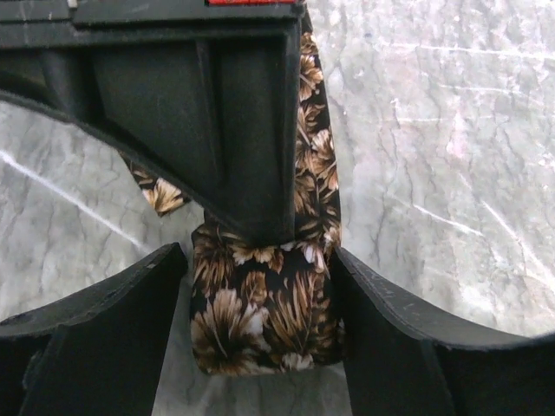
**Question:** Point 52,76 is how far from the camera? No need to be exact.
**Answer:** 9 centimeters

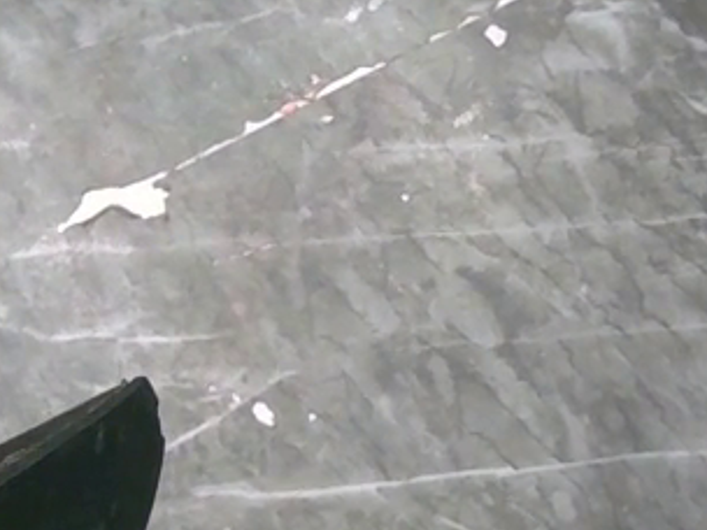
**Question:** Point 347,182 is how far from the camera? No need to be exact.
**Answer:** 33 centimeters

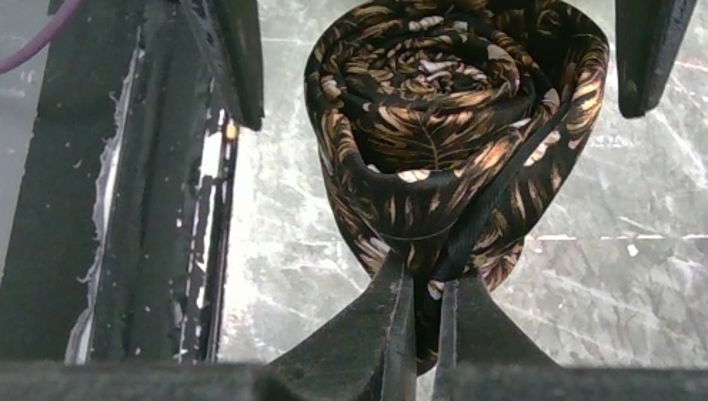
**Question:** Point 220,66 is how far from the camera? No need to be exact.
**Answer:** 13 centimeters

